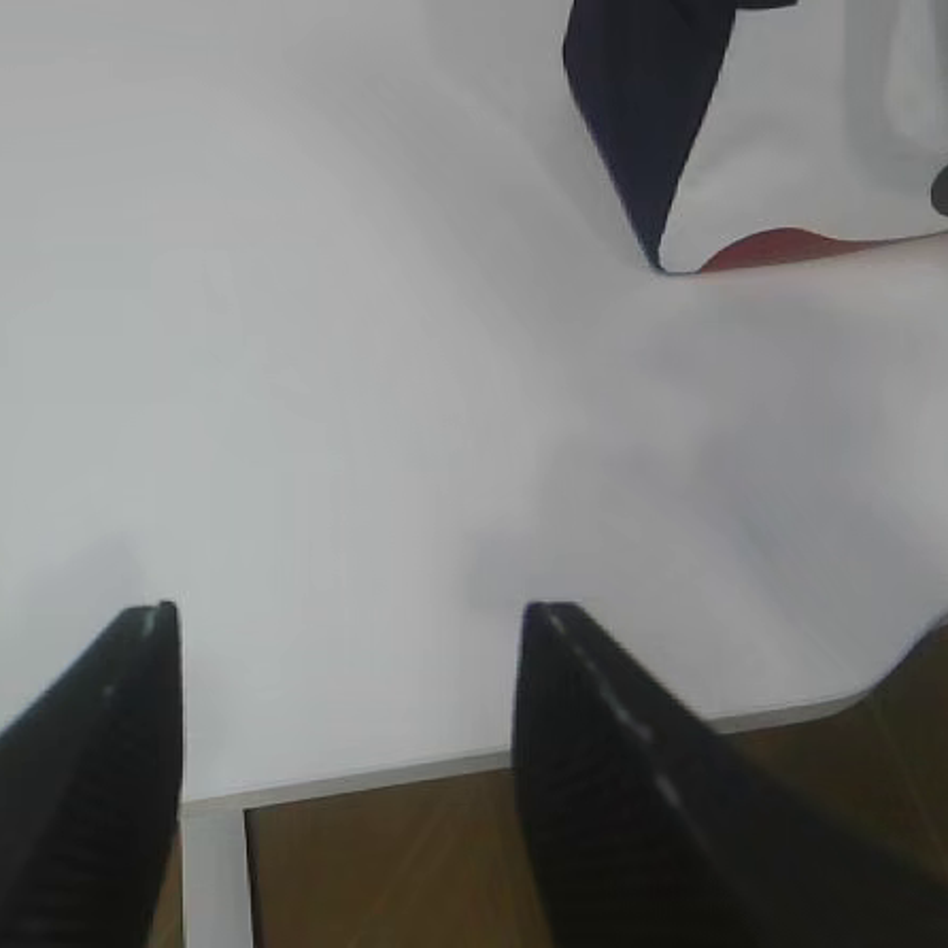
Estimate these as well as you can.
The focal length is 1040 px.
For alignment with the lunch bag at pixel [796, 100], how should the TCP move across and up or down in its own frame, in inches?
Right: 5.9 in, up: 1.6 in

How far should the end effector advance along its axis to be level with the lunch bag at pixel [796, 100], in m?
0.258 m

